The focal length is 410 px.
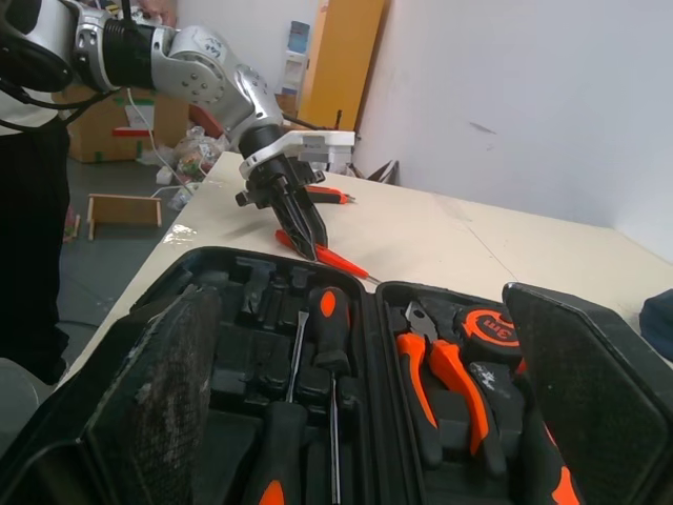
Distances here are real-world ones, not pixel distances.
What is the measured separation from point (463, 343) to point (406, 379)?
0.231 ft

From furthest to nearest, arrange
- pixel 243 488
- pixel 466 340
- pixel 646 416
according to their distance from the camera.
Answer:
pixel 466 340, pixel 243 488, pixel 646 416

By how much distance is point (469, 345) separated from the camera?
285 millimetres

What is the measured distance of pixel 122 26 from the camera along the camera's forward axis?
1.095ft

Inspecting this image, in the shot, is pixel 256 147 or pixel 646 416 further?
pixel 256 147

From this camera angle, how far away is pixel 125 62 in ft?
1.120

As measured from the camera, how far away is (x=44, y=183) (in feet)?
2.494

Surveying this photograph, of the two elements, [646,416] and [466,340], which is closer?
[646,416]

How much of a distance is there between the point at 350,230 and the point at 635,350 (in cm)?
42.1

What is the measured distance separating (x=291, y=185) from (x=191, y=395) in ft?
1.044

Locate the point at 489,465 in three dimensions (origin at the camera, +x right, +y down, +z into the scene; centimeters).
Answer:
(7.3, 10.3, 19.8)

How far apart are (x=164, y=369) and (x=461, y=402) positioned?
0.667 feet

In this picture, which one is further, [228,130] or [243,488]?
[228,130]

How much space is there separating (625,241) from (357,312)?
2.183ft

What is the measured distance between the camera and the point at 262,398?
213mm

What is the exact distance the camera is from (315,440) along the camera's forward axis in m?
0.197

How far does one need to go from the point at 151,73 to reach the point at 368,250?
0.259 m

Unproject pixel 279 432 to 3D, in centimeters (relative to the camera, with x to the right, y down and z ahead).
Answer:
(-2.7, 8.1, 18.7)

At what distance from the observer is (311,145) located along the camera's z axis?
1.171 feet

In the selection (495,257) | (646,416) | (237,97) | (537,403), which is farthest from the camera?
(495,257)

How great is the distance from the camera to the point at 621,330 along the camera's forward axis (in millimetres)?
66

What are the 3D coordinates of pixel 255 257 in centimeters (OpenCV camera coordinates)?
(-6.5, 0.3, 32.2)

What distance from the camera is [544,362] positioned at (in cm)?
8.2
